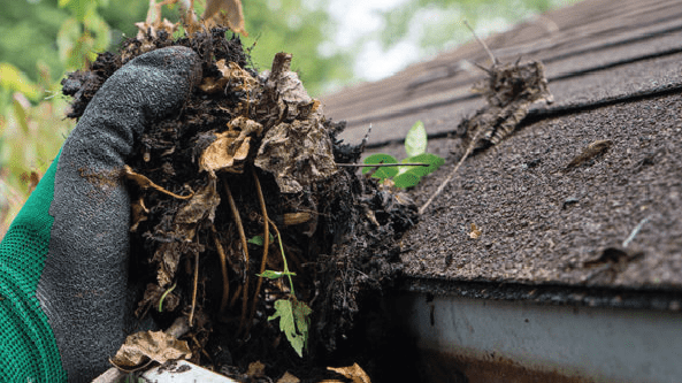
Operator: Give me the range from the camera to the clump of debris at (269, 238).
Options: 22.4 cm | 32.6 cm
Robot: 32.6 cm
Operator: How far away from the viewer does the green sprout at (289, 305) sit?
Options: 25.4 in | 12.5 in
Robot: 12.5 in
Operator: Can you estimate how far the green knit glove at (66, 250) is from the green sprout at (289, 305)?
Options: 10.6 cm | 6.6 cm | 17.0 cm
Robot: 10.6 cm
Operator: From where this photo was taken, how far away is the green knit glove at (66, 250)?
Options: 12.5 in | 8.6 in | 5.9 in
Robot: 12.5 in
